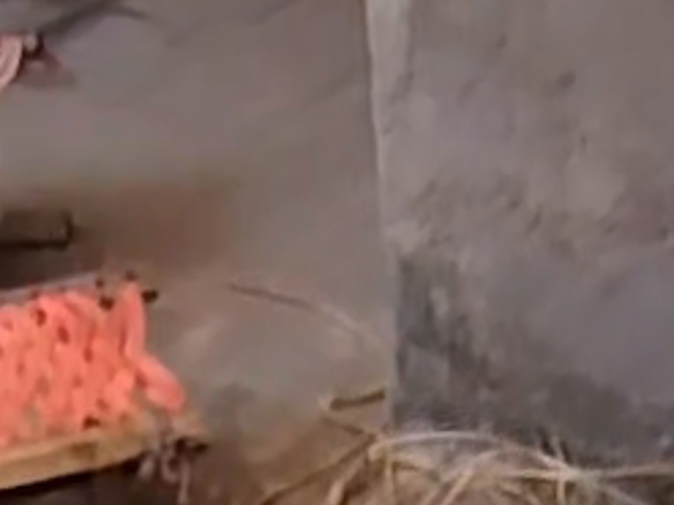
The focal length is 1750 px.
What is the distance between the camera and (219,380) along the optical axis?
5.194 feet

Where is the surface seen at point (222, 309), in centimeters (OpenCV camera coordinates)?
(-10.7, 5.5, 167.7)

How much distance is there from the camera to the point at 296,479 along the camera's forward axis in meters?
1.49

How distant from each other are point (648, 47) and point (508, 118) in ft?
0.44

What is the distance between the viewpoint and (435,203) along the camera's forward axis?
135.6 cm

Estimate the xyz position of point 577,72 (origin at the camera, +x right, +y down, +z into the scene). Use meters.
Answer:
(0.167, -0.125, 1.219)

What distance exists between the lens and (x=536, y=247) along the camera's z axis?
1.32 m

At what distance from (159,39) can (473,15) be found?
107.7 centimetres

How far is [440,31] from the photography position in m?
1.27

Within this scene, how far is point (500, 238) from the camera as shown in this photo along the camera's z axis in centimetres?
133.5

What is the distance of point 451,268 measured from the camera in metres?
1.38

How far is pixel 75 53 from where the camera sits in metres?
2.25

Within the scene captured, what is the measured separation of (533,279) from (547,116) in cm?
14.6

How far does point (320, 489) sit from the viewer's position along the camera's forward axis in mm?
1474

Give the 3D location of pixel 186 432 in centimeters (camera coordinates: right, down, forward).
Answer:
(-10.7, 13.0, 127.0)

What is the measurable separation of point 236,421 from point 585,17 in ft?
1.77
